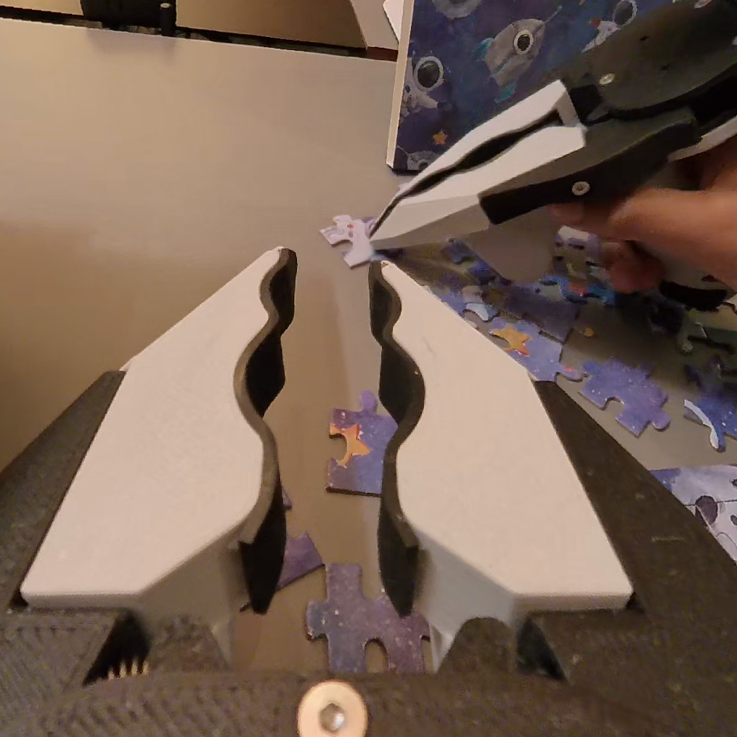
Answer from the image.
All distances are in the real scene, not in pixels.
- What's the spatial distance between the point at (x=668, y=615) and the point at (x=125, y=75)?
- A string stretched from the point at (x=668, y=615) to the point at (x=125, y=75) would measure 37 centimeters.
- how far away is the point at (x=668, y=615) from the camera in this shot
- The depth of the point at (x=668, y=615) is 7 centimeters.
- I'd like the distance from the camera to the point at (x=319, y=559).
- The point at (x=319, y=559) sits 18 centimeters from the camera.
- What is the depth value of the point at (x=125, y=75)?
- The range from the camera to the point at (x=125, y=75) is 32 centimeters.
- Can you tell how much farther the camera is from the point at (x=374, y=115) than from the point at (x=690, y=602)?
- The front-to-back separation from the point at (x=690, y=602) back to the point at (x=374, y=115) is 28 centimeters.
